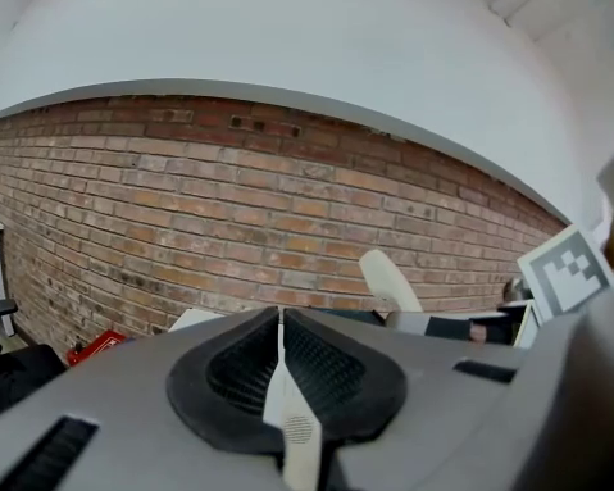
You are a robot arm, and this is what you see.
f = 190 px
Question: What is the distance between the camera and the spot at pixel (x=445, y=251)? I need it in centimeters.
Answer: 73.0 centimeters.

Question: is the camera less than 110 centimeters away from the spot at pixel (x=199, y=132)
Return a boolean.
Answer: True

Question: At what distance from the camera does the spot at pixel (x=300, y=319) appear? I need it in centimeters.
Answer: 10.0 centimeters.

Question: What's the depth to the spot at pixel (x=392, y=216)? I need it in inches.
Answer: 25.9 inches.

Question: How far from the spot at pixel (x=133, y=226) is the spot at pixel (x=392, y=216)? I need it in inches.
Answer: 35.3 inches.

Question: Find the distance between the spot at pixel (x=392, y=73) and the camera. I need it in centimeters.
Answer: 42.6 centimeters.

